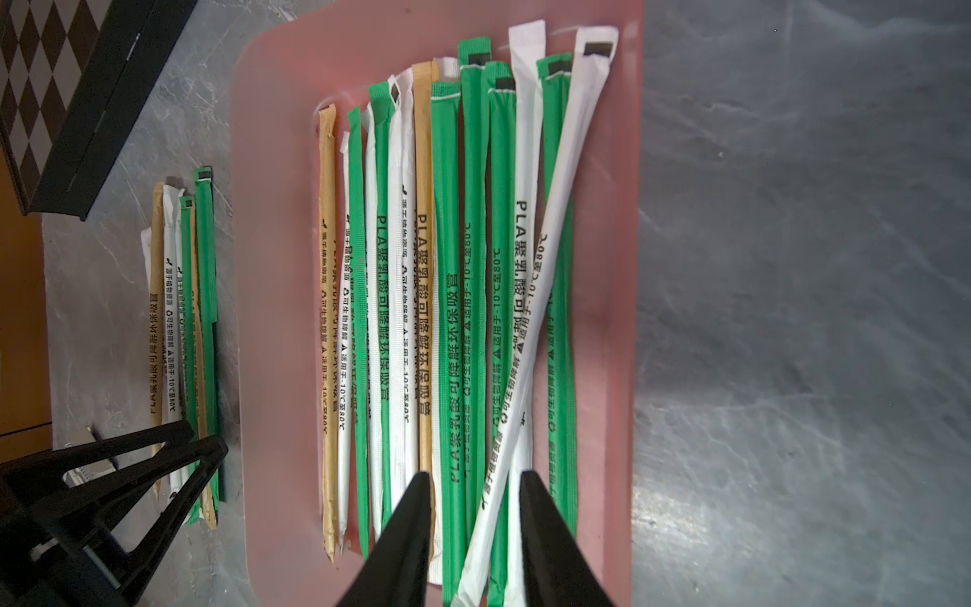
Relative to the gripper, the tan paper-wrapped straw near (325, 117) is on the left.
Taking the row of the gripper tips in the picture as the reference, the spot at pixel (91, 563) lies below it.
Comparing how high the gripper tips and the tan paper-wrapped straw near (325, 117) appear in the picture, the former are lower.
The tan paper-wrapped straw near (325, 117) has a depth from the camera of 0.19 m.
